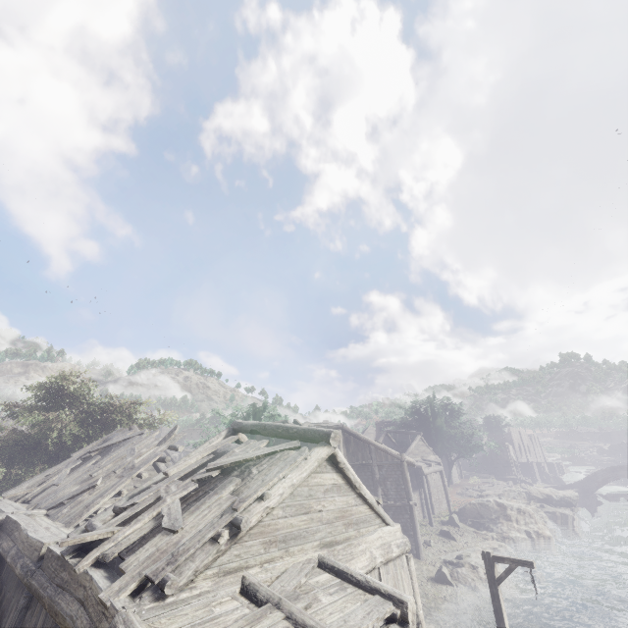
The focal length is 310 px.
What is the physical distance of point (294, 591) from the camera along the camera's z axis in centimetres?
588

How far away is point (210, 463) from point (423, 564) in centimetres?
2181

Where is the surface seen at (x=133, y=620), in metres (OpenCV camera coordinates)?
(-2.56, 4.35, 4.46)

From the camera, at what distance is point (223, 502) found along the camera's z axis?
263 inches

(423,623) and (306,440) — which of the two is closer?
(306,440)

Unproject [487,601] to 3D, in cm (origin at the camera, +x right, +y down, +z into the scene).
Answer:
(1015, 1688, 1841)

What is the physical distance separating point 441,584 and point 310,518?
19.0 meters

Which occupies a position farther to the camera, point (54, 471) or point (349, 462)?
point (349, 462)

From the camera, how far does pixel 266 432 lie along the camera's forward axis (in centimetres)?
1031

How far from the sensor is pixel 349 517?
8945 millimetres

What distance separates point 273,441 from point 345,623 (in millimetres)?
25906

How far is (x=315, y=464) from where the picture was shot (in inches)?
312

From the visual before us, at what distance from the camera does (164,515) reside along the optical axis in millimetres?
6699

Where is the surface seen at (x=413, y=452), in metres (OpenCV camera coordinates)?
(11.27, 15.71, 35.53)

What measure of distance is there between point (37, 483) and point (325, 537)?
45.1 feet

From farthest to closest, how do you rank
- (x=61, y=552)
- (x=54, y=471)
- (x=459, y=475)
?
(x=459, y=475) → (x=54, y=471) → (x=61, y=552)

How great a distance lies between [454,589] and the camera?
1959cm

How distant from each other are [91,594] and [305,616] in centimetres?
364

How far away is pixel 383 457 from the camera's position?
25859 mm

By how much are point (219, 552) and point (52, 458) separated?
68.5 ft

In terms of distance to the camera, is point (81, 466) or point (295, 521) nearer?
point (295, 521)

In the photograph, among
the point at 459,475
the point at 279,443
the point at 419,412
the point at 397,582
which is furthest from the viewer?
the point at 459,475

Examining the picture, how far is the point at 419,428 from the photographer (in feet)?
149
